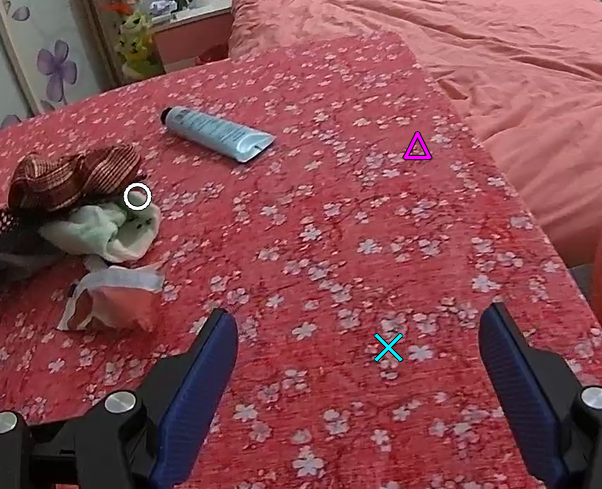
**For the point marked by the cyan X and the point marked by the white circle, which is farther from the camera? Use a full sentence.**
Out of the point marked by the cyan X and the point marked by the white circle, the one further from the camera is the point marked by the white circle.

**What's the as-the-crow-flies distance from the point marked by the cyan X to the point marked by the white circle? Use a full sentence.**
The straight-line distance between the point marked by the cyan X and the point marked by the white circle is 173 mm.

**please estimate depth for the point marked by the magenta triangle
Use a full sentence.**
The estimated depth of the point marked by the magenta triangle from the camera is 284 mm.

